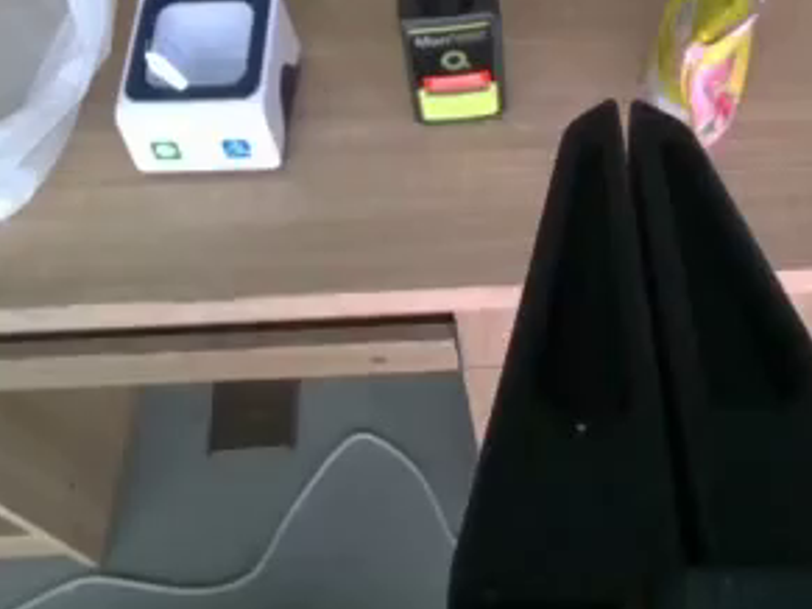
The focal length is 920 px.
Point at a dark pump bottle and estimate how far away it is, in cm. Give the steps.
Pixel: (447, 48)
Endpoints: (402, 33), (502, 24)
Apparent size = √((502 - 402)² + (33 - 24)²) = 100 px
True size ≈ 6.1 cm
Distance = focal length · true size / apparent size = 920 · 6.1 / 100 = 56.1 cm
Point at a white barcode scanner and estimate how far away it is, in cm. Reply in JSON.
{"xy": [205, 79], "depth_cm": 58.2}
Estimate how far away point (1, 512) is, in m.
0.989
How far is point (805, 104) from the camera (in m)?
0.650
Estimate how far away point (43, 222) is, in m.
0.574
